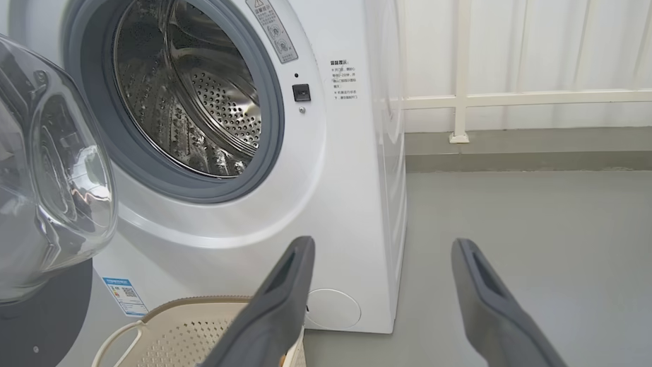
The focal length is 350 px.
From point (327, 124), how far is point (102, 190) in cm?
27.8

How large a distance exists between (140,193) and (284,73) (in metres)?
0.340

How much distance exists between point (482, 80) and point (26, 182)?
1.222m

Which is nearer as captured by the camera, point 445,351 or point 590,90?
point 445,351

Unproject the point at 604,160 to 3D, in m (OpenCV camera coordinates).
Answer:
(0.932, -0.079, 1.055)

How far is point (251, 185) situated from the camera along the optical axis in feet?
1.842

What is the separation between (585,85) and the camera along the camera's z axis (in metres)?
1.080

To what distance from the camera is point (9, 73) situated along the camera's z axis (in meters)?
0.358

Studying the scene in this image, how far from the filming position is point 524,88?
1.145 meters

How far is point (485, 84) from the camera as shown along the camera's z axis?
3.865 feet

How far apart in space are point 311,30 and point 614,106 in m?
1.287

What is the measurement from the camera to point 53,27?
1.678 feet

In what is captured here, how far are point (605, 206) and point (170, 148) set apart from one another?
3.609 feet

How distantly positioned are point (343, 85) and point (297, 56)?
0.069 m

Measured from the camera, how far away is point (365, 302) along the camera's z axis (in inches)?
23.23

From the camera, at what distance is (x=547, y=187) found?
1.041 metres

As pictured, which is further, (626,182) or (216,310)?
(626,182)

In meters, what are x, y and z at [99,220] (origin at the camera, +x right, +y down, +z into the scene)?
(-0.250, 0.041, 0.417)

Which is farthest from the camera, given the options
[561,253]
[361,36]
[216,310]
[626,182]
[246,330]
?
[626,182]

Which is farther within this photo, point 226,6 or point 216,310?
point 216,310

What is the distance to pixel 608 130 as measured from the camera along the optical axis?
1.164m

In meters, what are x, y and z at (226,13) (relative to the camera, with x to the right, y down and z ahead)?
(-0.119, -0.205, 0.440)

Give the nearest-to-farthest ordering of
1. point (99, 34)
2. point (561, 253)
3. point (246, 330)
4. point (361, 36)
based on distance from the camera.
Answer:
point (246, 330), point (361, 36), point (99, 34), point (561, 253)
